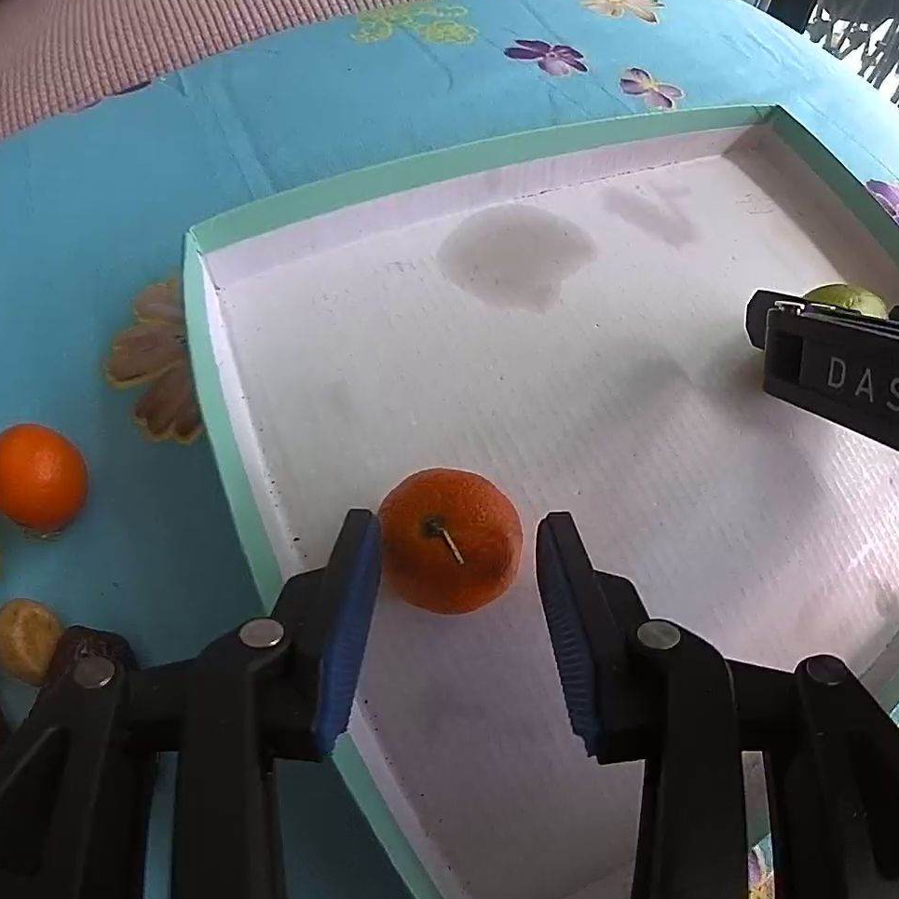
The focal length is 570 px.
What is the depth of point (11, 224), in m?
0.21
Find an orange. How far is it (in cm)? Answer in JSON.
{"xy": [450, 533], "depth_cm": 12.6}
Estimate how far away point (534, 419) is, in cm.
17.7
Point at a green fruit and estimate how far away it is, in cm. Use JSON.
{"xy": [853, 293], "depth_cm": 16.9}
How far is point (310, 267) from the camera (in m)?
0.20
